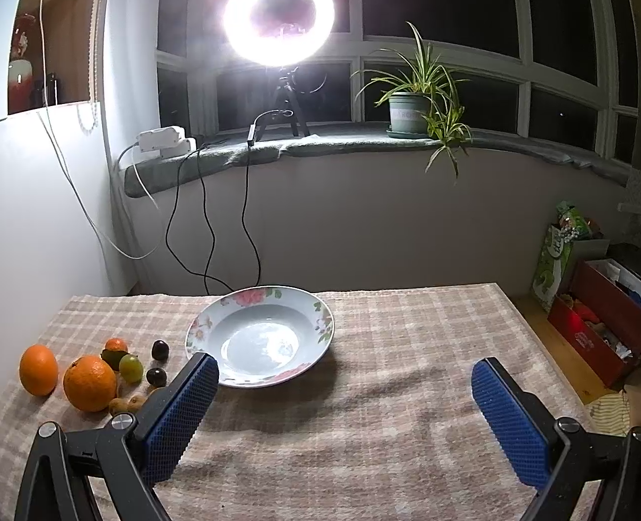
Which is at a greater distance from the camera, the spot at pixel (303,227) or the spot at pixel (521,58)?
The spot at pixel (521,58)
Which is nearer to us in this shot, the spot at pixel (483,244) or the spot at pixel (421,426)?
The spot at pixel (421,426)
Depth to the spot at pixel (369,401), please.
28.6 cm
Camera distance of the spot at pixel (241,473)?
21.3 cm
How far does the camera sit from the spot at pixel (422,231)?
73.3 cm
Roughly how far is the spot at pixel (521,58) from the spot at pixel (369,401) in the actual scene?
178.1 cm
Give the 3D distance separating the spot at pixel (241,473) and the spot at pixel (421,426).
17.2 cm
